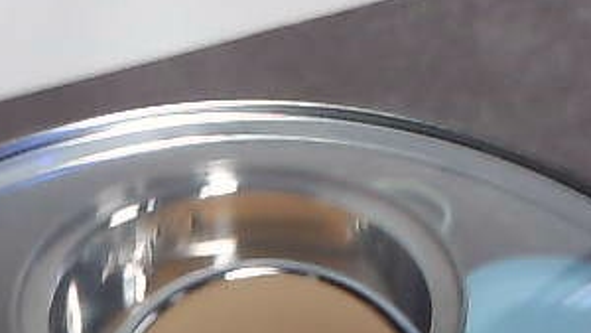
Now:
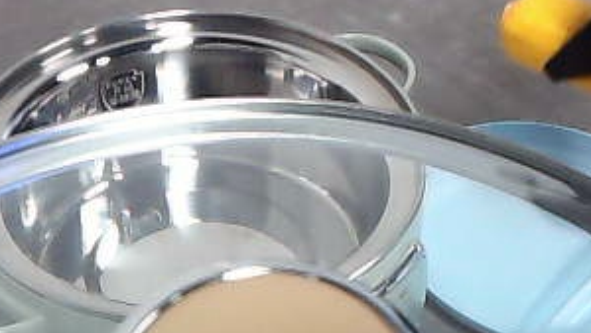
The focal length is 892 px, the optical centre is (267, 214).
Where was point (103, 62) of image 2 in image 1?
[152, 206]
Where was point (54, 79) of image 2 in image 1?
[106, 223]
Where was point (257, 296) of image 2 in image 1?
moved
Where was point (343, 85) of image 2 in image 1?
[382, 222]
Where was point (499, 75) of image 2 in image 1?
hidden
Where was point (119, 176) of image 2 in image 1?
out of view
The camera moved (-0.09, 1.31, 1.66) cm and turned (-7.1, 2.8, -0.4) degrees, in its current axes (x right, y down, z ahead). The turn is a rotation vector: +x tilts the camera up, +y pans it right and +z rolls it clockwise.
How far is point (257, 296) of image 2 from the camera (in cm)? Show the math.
Same point in image 1: it moved, so can't triangulate
Depth ≈ 10.7 cm
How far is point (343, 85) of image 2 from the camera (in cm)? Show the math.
Same point in image 1: (382, 222)
Lens distortion: small
Without the rotation = (382, 222) rotated by (7.1, -2.8, 0.4) degrees = (339, 112)
Disparity in y = 112 - 85 = 27 px
Pixels from centre = 112 - 214 = -102 px
Depth = (focal length × move down - pixels from centre × move ahead) / disparity = (892 × 1.31 - (-102) × 1.66) / 27 = (1168.52 - (-169.32)) / 27 = 1337.84 / 27 = 49.5 cm
